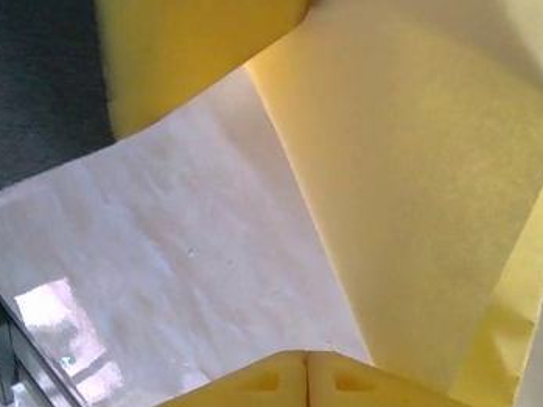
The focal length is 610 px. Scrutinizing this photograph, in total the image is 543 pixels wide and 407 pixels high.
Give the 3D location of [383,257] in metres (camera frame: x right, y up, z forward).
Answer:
(0.019, -0.009, 0.106)

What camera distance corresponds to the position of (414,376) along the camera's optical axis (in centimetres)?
11.0

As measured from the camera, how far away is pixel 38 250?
0.835ft

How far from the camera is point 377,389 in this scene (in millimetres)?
78

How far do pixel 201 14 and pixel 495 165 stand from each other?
0.149 ft

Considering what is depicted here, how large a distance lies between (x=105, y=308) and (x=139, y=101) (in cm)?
15.2

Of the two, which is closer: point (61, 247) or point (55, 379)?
point (61, 247)

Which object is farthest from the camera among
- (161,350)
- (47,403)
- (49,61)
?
(47,403)

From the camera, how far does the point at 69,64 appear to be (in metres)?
0.074

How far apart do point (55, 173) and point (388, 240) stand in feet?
0.474

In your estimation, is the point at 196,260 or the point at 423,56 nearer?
the point at 423,56

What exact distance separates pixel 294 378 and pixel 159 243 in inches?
3.76

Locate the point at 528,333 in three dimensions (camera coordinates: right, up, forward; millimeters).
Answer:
(38, -19, 90)

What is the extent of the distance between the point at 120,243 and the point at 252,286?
6.4cm

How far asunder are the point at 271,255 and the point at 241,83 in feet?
0.123

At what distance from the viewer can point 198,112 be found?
136mm

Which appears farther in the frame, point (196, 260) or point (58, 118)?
point (196, 260)

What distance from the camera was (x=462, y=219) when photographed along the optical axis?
0.299 feet

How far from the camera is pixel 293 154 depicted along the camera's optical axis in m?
0.116

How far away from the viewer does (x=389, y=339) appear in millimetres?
112

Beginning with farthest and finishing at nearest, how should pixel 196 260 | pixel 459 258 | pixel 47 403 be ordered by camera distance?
pixel 47 403
pixel 196 260
pixel 459 258

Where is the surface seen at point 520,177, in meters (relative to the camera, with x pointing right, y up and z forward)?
(0.034, 0.004, 0.082)

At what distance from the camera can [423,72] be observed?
8.7 centimetres
